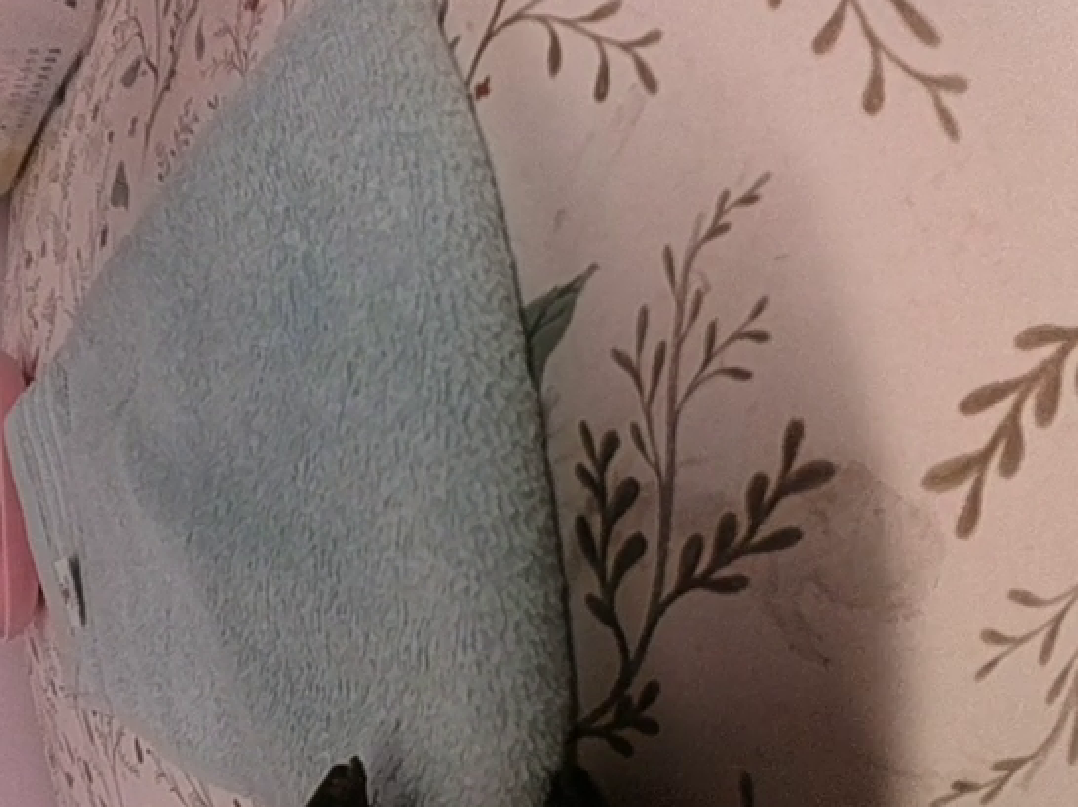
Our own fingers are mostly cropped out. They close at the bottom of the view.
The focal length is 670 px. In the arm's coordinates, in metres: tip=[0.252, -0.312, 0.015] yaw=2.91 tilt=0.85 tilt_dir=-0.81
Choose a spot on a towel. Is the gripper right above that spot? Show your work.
Towel: at (275, 442)
Going straight down, the gripper lands at: (482, 780)
Gap right in the image: about -0.060 m
Gap up in the image: about 0.054 m
Image right, in the arm's axes = (cos(yaw), sin(yaw)) = (cos(2.91), sin(2.91)) = (-0.973, 0.230)
Image up, in the arm's axes = (-sin(yaw), cos(yaw)) = (-0.230, -0.973)
Move = gap right * image right + gap up * image up = -0.060 * (-0.973, 0.230) + 0.054 * (-0.230, -0.973) = (0.046, -0.066) m
New position = tip + move = (0.252, -0.312) + (0.046, -0.066) = (0.298, -0.378) m
Length of the move = sqrt(0.046^2 + (-0.066)^2) = 0.080 m
Lined up (within 0.02 m)? 0.080 >= 0.02, so no
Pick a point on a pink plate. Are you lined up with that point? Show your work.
Pink plate: at (12, 585)
Going straight down, the gripper lands at: (482, 780)
Gap right in the image: about -0.337 m
Gap up in the image: about -0.026 m, after correcting for the viewing angle (in raw pixels, the point is above the landing spot)
Image right, in the arm's axes = (cos(yaw), sin(yaw)) = (cos(2.91), sin(2.91)) = (-0.973, 0.230)
Image up, in the arm's axes = (-sin(yaw), cos(yaw)) = (-0.230, -0.973)
Move = gap right * image right + gap up * image up = -0.337 * (-0.973, 0.230) + (-0.026) * (-0.230, -0.973) = (0.334, -0.052) m
New position = tip + move = (0.252, -0.312) + (0.334, -0.052) = (0.586, -0.364) m
Length of the move = sqrt(0.334^2 + (-0.052)^2) = 0.338 m
Lined up (within 0.02 m)? 0.338 >= 0.02, so no
